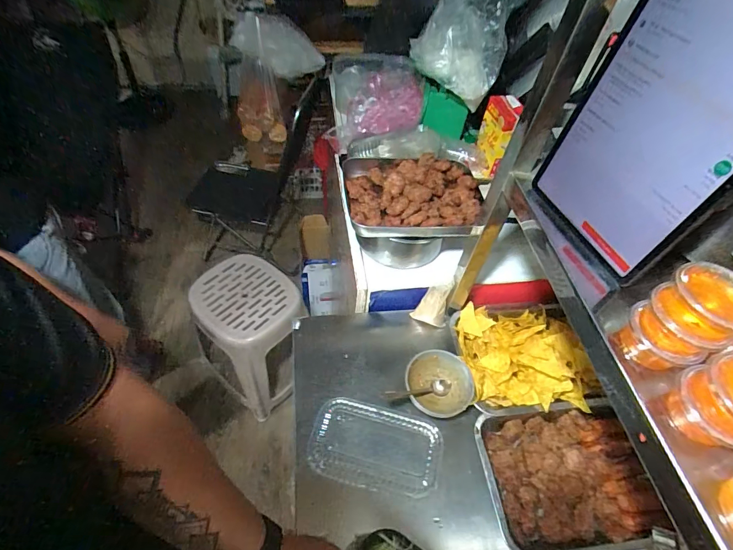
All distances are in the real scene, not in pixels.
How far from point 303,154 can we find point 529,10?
1.273 m

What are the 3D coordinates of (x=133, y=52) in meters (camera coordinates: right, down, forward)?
(-1.359, -1.298, 2.261)

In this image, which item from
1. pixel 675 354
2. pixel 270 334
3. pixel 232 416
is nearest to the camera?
pixel 675 354

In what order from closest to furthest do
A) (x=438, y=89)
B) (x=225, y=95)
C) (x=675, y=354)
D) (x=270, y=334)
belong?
1. (x=675, y=354)
2. (x=438, y=89)
3. (x=270, y=334)
4. (x=225, y=95)

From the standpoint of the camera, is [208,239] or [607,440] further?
[208,239]

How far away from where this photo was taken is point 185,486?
38.5cm

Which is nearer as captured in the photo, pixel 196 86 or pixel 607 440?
pixel 607 440

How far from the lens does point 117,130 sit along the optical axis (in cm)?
187.0

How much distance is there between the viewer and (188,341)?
65.23 inches

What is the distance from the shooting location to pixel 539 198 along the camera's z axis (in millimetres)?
469

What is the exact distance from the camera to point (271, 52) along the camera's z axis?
1.178 m

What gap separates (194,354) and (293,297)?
2.257 ft

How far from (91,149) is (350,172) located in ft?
5.452

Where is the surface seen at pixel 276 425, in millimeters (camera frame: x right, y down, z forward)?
(-327, 548, 1413)

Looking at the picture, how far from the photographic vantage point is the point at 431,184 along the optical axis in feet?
2.297

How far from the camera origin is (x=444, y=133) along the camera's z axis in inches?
40.64

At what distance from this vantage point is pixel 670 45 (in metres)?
0.312

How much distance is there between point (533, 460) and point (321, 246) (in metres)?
1.292

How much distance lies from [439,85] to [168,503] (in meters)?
0.896

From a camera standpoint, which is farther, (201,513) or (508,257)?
(508,257)

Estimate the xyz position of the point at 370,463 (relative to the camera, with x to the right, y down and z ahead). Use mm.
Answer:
(6, 294, 607)

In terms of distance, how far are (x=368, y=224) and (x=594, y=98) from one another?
35.9cm

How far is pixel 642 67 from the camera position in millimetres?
333
